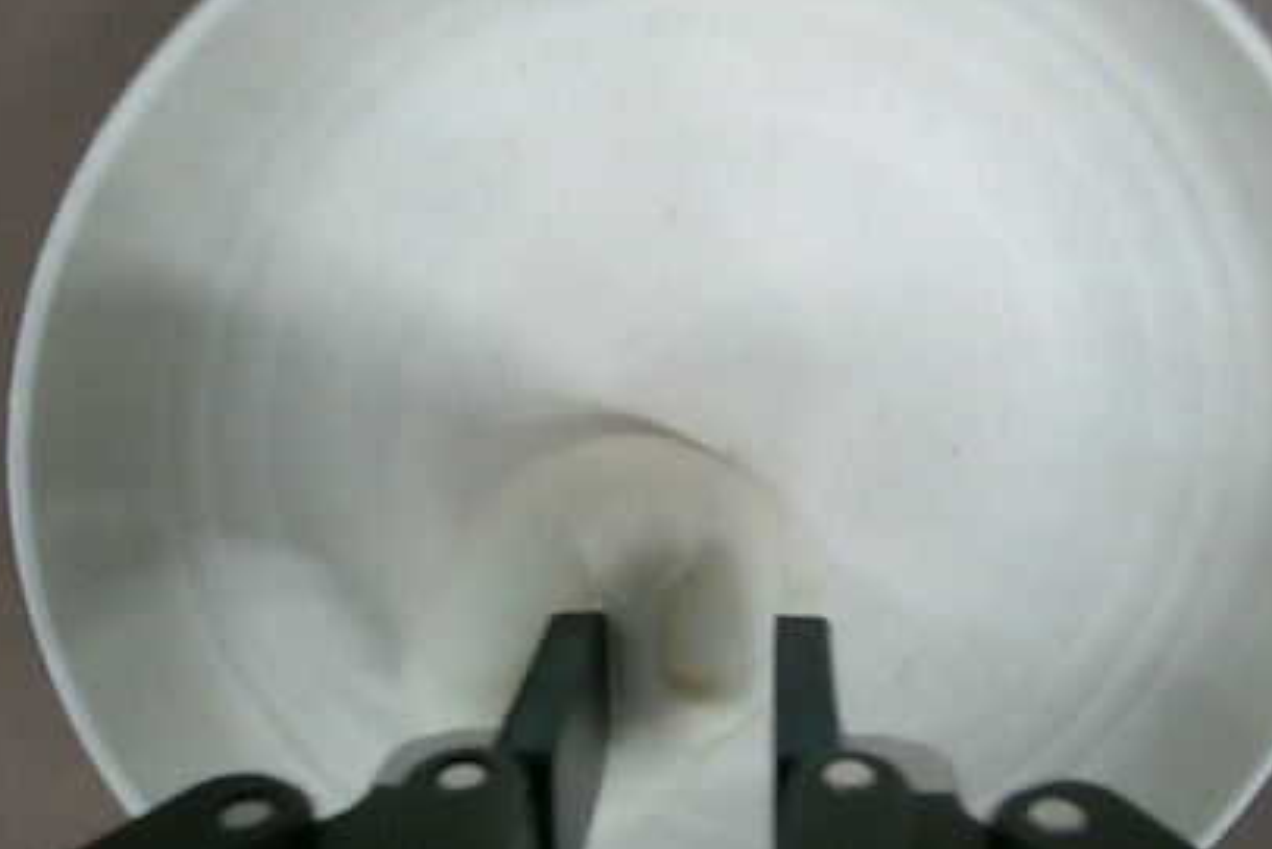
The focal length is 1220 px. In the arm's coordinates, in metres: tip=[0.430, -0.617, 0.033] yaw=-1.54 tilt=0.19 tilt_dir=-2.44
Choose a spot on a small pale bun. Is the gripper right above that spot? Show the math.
Small pale bun: at (690, 584)
Where the gripper would land: (684, 724)
Offset right in the image ≈ 0.002 m
Offset up in the image ≈ 0.015 m
Image right, in the arm's axes = (cos(yaw), sin(yaw)) = (cos(-1.54), sin(-1.54)) = (0.031, -1.000)
Image up, in the arm's axes = (-sin(yaw), cos(yaw)) = (1.000, 0.031)
Move = offset right · image right + offset up · image up = 0.002 · (0.031, -1.000) + 0.015 · (1.000, 0.031) = (0.015, -0.002) m
New position = tip + move = (0.430, -0.617) + (0.015, -0.002) = (0.445, -0.619) m
Distance to move = √(0.015² + (-0.002)²) = 0.015 m
Lined up (within 0.02 m)? 0.015 < 0.02, so yes
